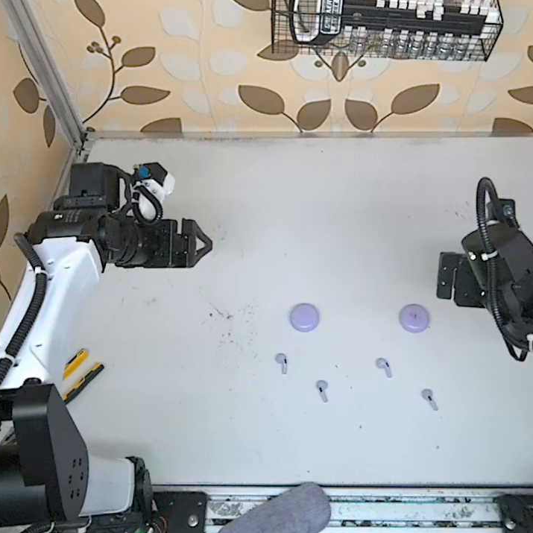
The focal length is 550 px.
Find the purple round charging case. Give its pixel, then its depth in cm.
(304, 317), 94.1 cm
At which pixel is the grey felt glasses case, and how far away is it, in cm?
(295, 513), 72.8 cm
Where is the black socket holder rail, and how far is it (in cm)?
(322, 11), 84.9 cm
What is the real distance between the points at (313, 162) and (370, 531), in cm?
72.6
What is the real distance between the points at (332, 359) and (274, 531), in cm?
26.6
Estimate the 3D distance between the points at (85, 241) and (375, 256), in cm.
60.4
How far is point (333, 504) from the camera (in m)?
0.773
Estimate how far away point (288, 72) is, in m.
1.135
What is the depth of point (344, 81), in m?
1.150
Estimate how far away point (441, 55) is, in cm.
90.0
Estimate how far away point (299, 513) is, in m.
0.729
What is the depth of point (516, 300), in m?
0.593
